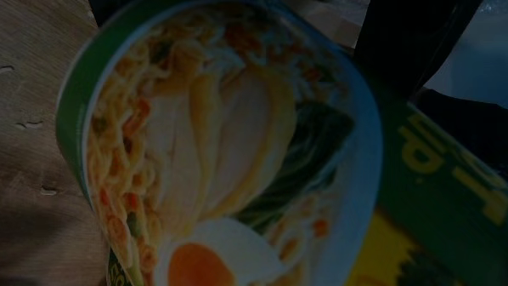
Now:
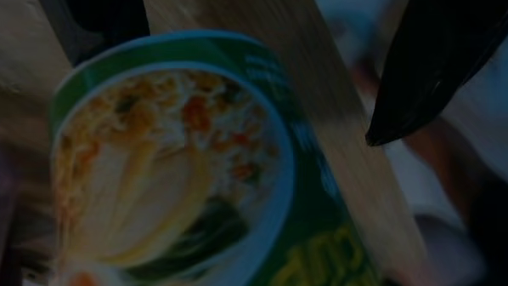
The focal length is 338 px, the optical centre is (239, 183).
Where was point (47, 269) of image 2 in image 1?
out of view
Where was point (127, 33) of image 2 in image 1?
moved
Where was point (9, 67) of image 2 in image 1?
out of view
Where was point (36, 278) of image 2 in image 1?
out of view
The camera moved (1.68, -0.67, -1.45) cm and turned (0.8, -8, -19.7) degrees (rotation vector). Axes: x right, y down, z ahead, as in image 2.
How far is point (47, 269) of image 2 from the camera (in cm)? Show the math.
Match in image 1: out of view, so can't triangulate
Depth by eye ≈ 34.1 cm
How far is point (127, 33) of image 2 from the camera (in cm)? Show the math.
Match in image 1: it moved, so can't triangulate
Depth by eye ≈ 7.2 cm
